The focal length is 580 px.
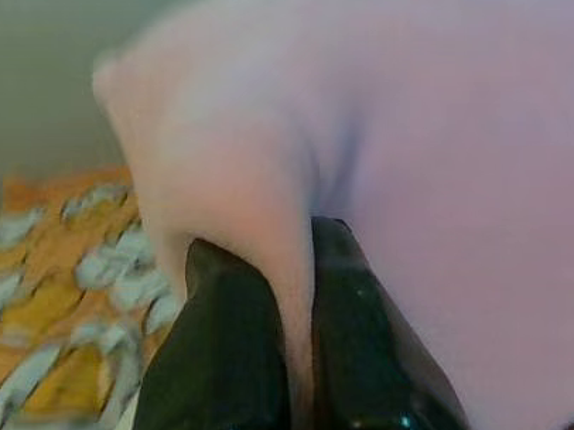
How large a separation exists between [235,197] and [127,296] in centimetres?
64.4

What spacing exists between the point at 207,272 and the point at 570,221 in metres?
0.071

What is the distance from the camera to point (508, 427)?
8.6cm

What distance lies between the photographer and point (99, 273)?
0.748 metres

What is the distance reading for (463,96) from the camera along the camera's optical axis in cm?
12.4

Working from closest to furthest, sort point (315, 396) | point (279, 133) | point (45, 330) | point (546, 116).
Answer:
point (315, 396) → point (279, 133) → point (546, 116) → point (45, 330)

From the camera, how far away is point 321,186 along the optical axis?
99 mm

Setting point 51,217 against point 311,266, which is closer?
point 311,266

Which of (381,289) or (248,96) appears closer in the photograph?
(381,289)

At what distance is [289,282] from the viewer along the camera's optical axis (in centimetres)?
7.2

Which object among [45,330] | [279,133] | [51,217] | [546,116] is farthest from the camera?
[51,217]

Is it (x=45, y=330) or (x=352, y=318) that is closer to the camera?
(x=352, y=318)

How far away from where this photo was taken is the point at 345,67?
0.406 feet

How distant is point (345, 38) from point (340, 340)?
88mm

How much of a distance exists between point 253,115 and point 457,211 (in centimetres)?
4.2

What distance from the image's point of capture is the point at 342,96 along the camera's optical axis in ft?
0.381

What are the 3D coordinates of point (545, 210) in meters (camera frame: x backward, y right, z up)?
(-0.110, 0.047, 0.001)

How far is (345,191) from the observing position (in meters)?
0.106

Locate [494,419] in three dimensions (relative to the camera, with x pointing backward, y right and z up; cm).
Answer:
(-8.7, 3.0, -2.9)

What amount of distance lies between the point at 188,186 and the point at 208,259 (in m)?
0.016

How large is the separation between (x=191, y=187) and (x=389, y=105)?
0.052 metres

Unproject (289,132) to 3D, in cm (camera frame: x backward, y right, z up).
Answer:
(-9.8, 0.0, 1.4)

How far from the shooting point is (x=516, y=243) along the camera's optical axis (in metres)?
0.105
